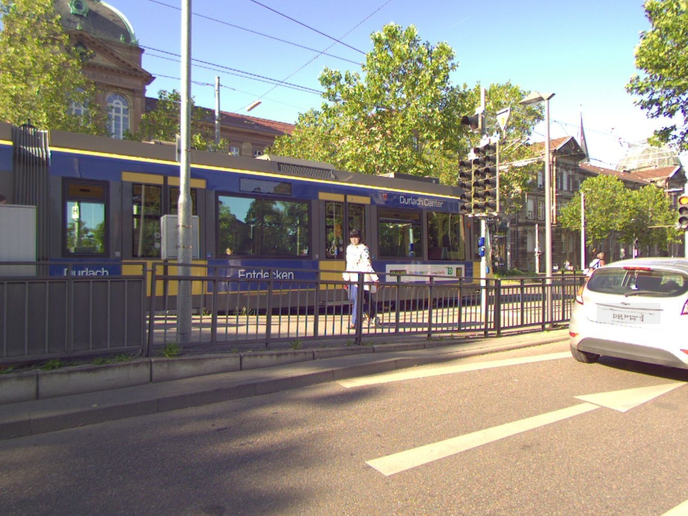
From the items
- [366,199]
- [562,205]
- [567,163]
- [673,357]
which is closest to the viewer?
[673,357]

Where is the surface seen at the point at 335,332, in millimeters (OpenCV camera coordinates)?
(-133, 1068, 7263)

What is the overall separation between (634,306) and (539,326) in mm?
3290

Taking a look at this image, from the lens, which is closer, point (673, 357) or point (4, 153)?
point (673, 357)

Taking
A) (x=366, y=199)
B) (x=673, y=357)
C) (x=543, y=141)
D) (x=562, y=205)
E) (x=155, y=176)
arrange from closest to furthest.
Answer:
1. (x=673, y=357)
2. (x=155, y=176)
3. (x=543, y=141)
4. (x=366, y=199)
5. (x=562, y=205)

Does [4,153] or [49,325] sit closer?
[49,325]

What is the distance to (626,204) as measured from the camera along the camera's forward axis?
214ft

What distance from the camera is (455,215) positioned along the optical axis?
13876 millimetres

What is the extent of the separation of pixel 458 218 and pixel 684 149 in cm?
1429

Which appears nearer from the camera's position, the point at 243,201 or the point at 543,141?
the point at 543,141

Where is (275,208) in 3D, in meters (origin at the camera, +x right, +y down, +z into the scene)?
(-1.87, -1.30, 12.92)

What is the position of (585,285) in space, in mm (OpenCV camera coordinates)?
(3108, 339, 6527)

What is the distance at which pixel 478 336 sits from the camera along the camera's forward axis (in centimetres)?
799

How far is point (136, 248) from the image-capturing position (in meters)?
8.11

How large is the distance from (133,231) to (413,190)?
7.24 m

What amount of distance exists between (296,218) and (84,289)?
6.19 meters

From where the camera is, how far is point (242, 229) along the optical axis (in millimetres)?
12327

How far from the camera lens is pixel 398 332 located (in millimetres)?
7412

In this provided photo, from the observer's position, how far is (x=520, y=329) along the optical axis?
346 inches

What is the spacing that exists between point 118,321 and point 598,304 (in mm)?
5536

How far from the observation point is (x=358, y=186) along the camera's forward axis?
1151 cm

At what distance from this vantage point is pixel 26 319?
4.11 metres

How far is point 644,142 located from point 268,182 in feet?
55.3
